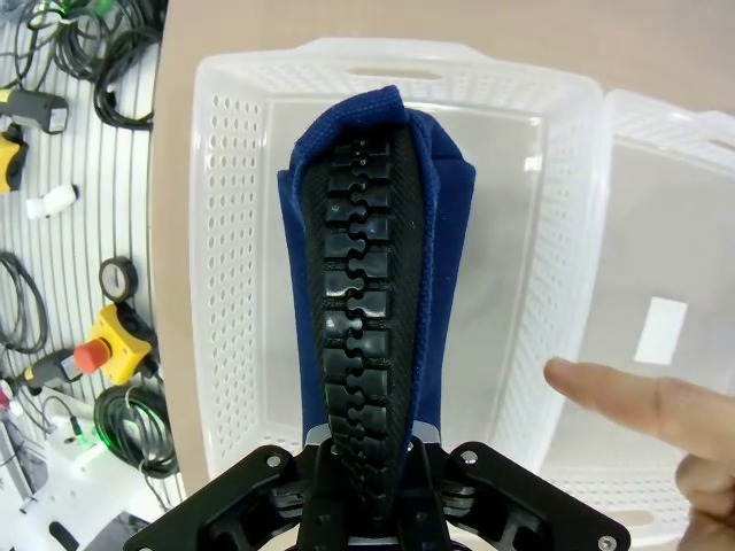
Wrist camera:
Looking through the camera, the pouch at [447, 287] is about 13 centimeters away.
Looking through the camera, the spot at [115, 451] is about 53 centimeters away.
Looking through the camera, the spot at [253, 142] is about 26 centimeters away.
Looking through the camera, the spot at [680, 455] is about 27 centimeters away.
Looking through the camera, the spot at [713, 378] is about 25 centimeters away.
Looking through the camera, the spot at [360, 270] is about 8 centimeters away.
